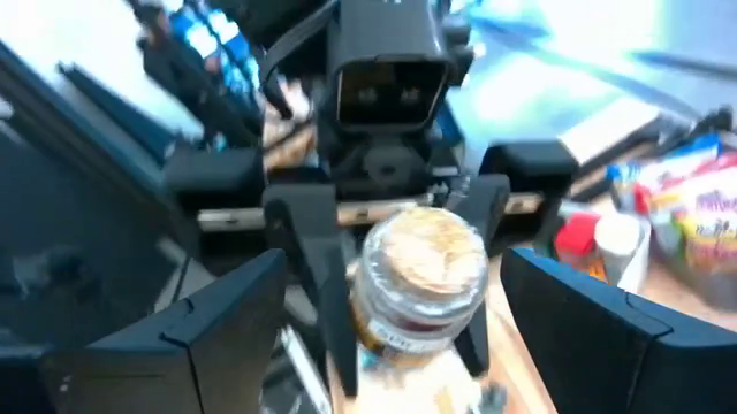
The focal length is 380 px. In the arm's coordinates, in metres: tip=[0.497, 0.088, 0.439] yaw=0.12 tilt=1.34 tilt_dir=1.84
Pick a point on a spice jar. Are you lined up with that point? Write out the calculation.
Spice jar: pixel (420, 281)
Going straight down, the gripper lands at: (402, 268)
Error right in the picture: about 0.006 m
Error up in the picture: about -0.010 m
Picture right, in the arm's axes = (cos(yaw), sin(yaw)) = (cos(0.12), sin(0.12)) = (0.993, 0.120)
Picture up, in the arm's axes = (-sin(yaw), cos(yaw)) = (-0.120, 0.993)
Move = error right * picture right + error up * picture up = 0.006 * (0.993, 0.120) + (-0.010) * (-0.120, 0.993) = (0.007, -0.009) m
Goal = tip + move = (0.497, 0.088) + (0.007, -0.009) = (0.504, 0.079) m
Distance to move = sqrt(0.007^2 + (-0.009)^2) = 0.011 m
Lined up (within 0.02 m)? 0.011 < 0.02, so yes
